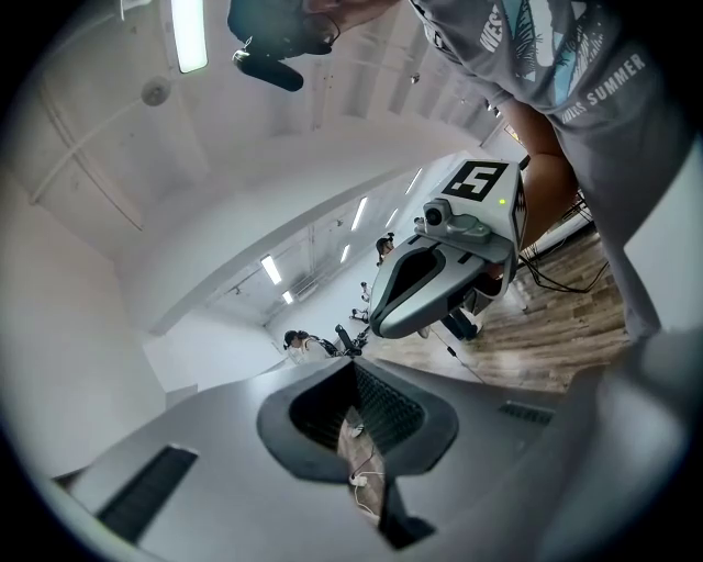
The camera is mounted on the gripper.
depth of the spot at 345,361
Estimated at 98 millimetres.
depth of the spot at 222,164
Estimated at 1365 millimetres.
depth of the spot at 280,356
Estimated at 4996 millimetres.
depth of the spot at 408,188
Estimated at 5472 millimetres.
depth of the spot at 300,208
Estimated at 1443 millimetres.
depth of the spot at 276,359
Estimated at 4325 millimetres.
